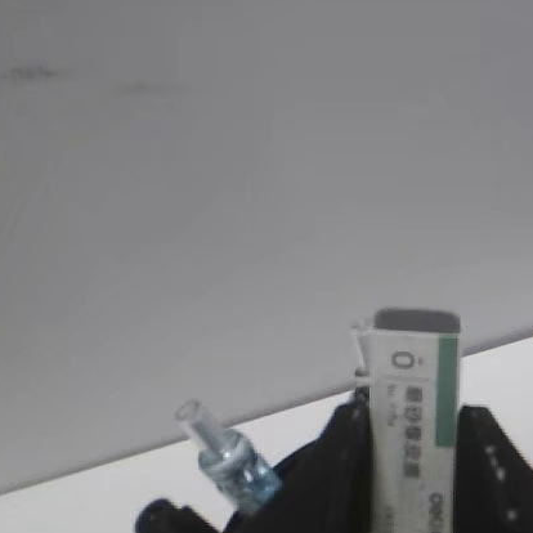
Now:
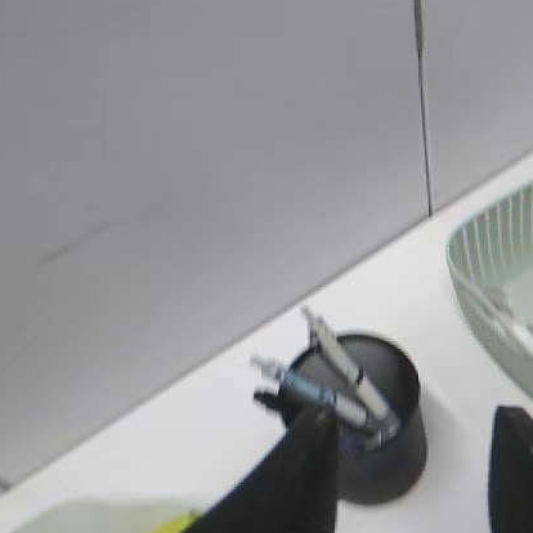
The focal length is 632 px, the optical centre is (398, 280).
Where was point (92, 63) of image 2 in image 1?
out of view
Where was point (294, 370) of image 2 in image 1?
[278, 474]
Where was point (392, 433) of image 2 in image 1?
out of view
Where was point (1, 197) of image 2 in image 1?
out of view
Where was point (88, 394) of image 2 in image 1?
out of view
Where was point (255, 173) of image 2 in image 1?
[340, 107]
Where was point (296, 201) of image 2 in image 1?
[391, 201]
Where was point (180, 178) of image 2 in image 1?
[203, 44]
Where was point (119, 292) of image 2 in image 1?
[19, 233]
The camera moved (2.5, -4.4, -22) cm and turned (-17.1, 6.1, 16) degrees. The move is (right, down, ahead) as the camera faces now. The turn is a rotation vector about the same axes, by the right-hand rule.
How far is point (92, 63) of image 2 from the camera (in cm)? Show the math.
Match in image 1: out of view, so can't triangulate
Depth by eye ≈ 31.2 cm
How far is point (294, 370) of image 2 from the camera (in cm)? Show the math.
Match in image 1: (278, 474)
Lens distortion: small
Without the rotation = (278, 474) rotated by (17.1, -6.1, -16) degrees = (246, 317)
Shift in y = 317 − 370 = -53 px
Pixels from centre = 317 − 280 = 37 px
Depth = (focal length × move down − pixels from centre × move ahead) / shift = (632 × (-4.4) − 37 × (-22)) / (-53) = (-2780.8 − (-814)) / (-53) = -1966.8 / (-53) = 37.1 cm
